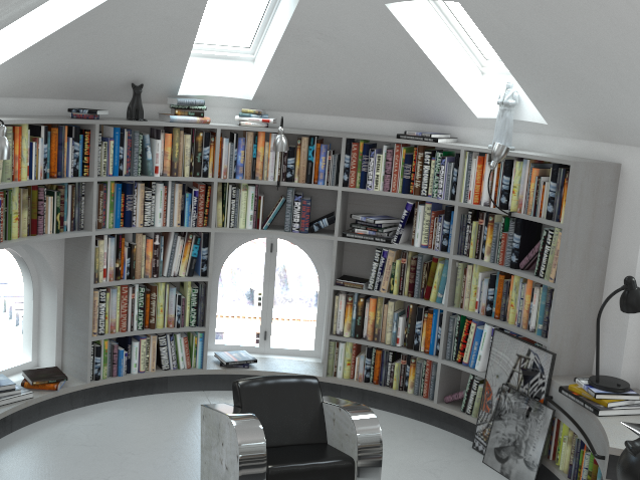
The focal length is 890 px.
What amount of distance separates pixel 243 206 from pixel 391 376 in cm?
171

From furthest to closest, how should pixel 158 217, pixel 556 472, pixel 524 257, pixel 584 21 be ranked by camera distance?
1. pixel 158 217
2. pixel 524 257
3. pixel 556 472
4. pixel 584 21

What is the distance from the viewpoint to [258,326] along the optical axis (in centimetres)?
3270

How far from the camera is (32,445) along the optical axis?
5.62 metres

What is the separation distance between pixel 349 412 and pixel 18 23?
2955mm

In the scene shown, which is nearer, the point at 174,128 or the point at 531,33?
the point at 531,33

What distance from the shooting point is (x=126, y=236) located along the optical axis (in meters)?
6.56

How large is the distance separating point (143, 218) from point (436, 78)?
7.60ft

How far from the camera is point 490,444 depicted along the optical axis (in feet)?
19.5

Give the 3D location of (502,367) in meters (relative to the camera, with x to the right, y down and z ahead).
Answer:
(1.22, 0.85, 6.00)

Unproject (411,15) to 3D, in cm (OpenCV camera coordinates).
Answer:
(58, -143, 572)

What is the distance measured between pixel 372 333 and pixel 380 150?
139 cm

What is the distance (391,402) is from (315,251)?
1.32 m

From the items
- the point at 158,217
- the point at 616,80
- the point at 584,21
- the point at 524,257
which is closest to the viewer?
the point at 584,21

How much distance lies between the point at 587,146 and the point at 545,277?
910mm

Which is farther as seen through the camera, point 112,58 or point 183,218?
point 183,218

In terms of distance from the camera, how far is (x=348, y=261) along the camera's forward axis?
705 centimetres

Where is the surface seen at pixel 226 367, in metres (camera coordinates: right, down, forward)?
(-0.73, 1.00, 6.95)

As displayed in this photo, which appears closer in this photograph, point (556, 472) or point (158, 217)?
point (556, 472)

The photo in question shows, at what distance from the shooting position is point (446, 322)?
6444mm

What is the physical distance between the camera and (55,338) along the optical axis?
6.47 metres

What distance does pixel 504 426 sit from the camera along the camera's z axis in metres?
5.86

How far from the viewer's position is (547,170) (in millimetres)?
5852
